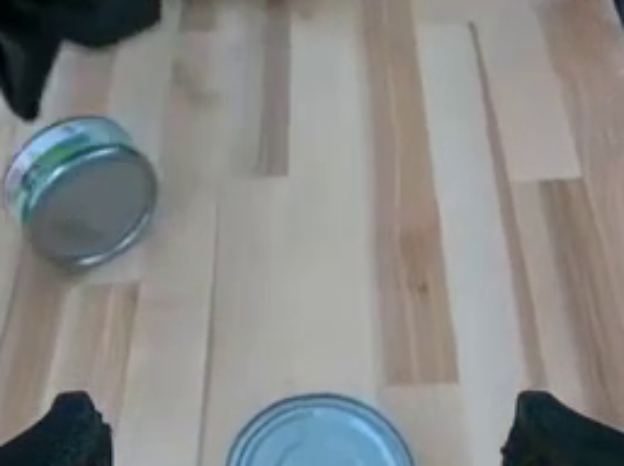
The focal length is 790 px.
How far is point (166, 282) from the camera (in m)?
0.473
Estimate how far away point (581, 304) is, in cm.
42.8
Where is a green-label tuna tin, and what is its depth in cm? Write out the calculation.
Pixel: (76, 178)
Opposite edges: (43, 132), (122, 252)
Size in pixels = √((122 - 43)² + (252 - 132)²) = 144 px
True size ≈ 8.7 cm
Distance = focal length × true size / size in pixels = 790 × 8.7 / 144 = 47.7 cm
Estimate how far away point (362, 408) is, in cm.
36.8
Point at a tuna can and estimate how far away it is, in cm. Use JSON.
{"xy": [319, 464], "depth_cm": 35.8}
